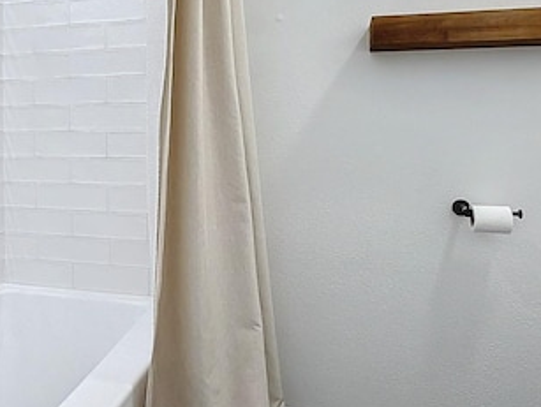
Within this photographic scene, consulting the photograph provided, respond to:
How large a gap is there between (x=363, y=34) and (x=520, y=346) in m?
1.08

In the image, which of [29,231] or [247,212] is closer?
[247,212]

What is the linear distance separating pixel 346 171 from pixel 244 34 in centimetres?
57

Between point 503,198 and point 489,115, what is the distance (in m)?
0.26

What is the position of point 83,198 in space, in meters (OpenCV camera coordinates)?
(-0.69, -0.02, 1.90)

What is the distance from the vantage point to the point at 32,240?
1967 mm

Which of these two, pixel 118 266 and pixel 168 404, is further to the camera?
pixel 118 266

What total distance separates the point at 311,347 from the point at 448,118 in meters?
0.89

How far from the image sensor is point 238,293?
1.42 metres

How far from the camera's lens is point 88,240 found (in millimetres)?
1923

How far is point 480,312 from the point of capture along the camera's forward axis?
1800mm

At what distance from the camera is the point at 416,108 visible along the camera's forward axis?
171 cm

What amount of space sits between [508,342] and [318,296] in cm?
59

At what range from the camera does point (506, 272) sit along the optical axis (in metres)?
1.77

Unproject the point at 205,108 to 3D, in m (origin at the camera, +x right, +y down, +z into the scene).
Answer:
(-0.17, -0.25, 1.32)

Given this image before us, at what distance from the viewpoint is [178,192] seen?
132cm

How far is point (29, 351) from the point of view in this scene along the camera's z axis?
74.4 inches

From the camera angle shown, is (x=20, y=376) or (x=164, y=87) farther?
(x=20, y=376)

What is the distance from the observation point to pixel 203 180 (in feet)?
4.31

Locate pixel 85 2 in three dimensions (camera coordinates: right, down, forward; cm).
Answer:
(-67, -73, 176)

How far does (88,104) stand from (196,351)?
981 millimetres
